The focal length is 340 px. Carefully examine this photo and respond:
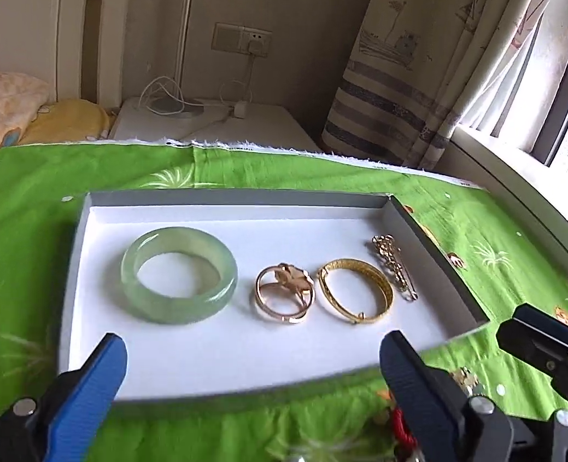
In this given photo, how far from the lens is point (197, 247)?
23.6cm

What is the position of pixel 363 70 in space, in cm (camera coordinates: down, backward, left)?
(-40.9, -77.7, -21.0)

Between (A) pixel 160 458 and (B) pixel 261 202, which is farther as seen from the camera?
(B) pixel 261 202

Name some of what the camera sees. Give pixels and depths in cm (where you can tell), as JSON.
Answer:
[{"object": "gold brooch pin", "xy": [394, 264], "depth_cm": 29.2}, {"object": "green jade bangle", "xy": [180, 273]}, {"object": "rose-gold flower bangle", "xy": [285, 292]}, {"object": "white floor", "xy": [233, 357], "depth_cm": 19.0}, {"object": "gold bangle", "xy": [356, 289]}]

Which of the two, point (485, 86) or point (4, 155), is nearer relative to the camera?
point (4, 155)

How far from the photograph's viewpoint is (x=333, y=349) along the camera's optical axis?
0.212m

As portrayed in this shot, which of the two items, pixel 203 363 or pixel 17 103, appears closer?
pixel 203 363

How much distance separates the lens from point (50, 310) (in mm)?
174

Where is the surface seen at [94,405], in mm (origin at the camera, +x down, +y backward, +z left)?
(51, -77, 54)

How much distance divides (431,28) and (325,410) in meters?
0.847

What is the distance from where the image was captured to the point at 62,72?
74.7 cm

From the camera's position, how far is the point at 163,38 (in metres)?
0.824

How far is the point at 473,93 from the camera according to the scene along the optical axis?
1.779 feet

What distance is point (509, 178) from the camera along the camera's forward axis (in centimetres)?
52.9

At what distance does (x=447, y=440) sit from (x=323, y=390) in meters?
0.122

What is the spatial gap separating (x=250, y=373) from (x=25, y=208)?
0.241 meters

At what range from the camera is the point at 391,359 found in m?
0.103

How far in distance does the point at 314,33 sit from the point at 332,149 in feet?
1.361
